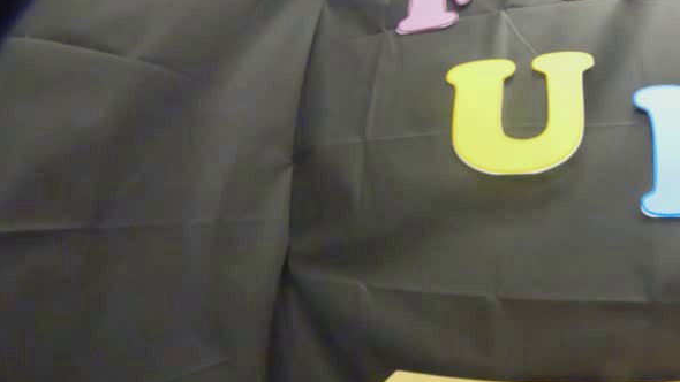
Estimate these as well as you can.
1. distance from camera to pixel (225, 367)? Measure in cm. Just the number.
93.1
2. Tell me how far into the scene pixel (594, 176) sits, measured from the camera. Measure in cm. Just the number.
65.0
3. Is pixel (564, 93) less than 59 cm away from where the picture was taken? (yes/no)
No.
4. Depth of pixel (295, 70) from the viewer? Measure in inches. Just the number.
50.7
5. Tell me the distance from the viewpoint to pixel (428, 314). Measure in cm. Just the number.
83.6
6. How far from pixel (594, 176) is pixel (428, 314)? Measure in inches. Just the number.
21.5
